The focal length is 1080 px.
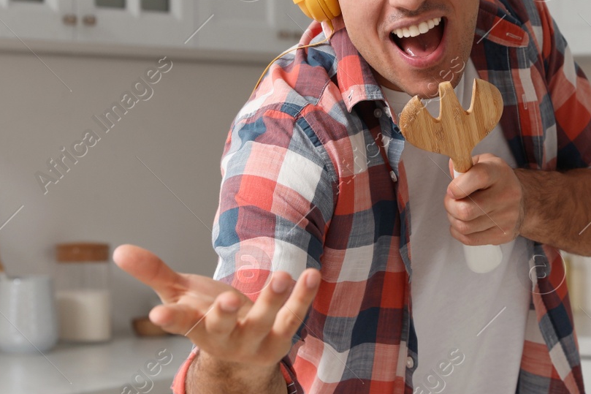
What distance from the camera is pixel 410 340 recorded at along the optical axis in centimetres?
114

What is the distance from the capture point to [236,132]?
110 cm

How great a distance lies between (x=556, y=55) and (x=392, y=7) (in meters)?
0.34

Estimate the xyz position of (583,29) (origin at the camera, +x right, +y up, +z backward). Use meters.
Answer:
(0.76, 0.44, -2.79)

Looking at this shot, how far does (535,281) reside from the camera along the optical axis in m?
1.22

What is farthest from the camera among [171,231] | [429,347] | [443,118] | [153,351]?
[171,231]

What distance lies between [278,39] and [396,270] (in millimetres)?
1828

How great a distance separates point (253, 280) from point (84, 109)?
2.02 m

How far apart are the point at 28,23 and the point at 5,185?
551mm

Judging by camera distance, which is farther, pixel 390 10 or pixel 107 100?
pixel 107 100

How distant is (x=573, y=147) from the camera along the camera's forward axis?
4.35 feet

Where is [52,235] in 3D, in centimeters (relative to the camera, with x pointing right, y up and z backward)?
(-62, -10, -285)

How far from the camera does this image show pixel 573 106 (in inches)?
51.7

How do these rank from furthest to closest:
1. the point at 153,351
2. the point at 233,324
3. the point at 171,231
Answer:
the point at 171,231
the point at 153,351
the point at 233,324

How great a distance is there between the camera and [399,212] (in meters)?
1.12

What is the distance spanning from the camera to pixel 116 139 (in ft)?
9.85

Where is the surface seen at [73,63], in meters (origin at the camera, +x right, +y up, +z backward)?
(-0.57, 0.35, -2.84)

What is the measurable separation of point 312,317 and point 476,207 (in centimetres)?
22

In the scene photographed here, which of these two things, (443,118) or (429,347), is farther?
(429,347)

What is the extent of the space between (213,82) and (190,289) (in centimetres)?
246

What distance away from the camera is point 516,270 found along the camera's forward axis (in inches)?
48.7

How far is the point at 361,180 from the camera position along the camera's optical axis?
1098mm

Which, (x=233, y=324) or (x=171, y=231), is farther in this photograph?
(x=171, y=231)
